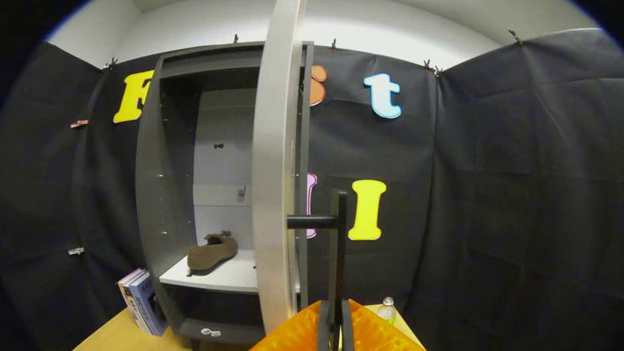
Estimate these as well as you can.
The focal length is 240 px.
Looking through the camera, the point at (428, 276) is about 1.014 meters away.
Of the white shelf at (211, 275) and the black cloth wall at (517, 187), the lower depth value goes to the white shelf.
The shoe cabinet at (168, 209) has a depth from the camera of 0.567 meters.
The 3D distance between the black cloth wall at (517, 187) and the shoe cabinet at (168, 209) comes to 1.148 meters.
